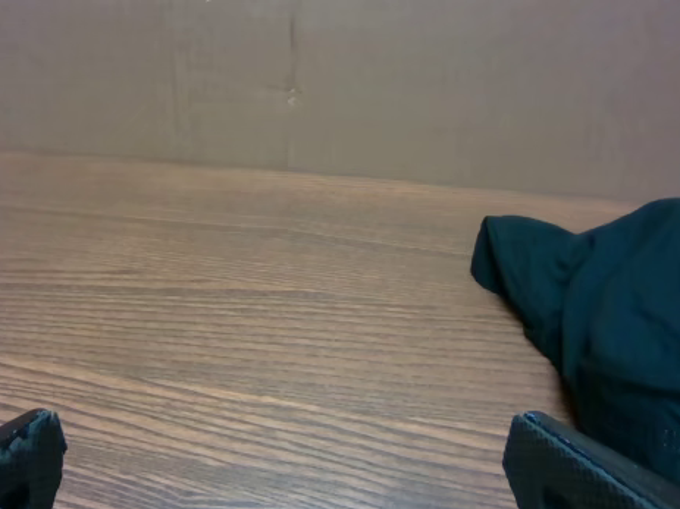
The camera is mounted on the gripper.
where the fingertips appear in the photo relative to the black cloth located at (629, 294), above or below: below
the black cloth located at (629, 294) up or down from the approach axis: down
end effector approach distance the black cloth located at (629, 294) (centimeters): 20.7
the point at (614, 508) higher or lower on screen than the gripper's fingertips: lower
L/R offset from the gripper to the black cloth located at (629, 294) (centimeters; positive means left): -22.9
